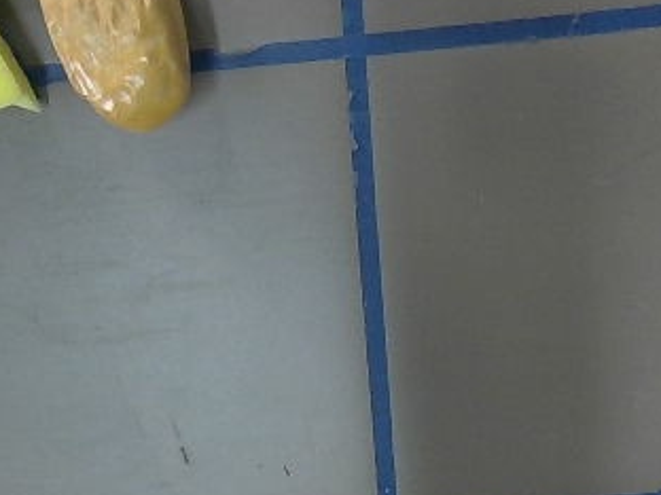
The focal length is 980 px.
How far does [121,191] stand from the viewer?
1.545 ft

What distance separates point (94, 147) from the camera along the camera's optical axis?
469mm

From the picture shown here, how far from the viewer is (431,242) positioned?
18.51 inches

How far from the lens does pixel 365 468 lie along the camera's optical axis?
18.89 inches

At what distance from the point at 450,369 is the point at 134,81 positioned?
199 mm

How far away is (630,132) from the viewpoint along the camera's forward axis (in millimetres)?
465

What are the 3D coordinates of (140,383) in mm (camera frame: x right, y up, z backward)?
(-94, -67, -478)

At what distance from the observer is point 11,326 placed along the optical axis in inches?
18.79

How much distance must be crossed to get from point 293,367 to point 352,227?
0.243ft

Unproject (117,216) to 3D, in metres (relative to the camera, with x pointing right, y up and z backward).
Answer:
(-0.102, 0.015, -0.472)

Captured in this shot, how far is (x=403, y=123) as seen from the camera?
466 mm

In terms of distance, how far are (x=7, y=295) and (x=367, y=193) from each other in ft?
0.598

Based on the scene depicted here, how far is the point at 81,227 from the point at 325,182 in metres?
0.119

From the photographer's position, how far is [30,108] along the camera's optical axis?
1.488 ft

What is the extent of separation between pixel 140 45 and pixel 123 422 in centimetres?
18.6

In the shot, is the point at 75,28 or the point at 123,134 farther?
the point at 123,134

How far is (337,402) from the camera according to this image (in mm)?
477

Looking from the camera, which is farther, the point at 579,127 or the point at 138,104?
the point at 579,127

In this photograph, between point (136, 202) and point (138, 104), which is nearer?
point (138, 104)

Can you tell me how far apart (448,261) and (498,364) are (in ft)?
0.186

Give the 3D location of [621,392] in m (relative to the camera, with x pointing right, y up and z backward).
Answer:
(0.141, -0.070, -0.474)
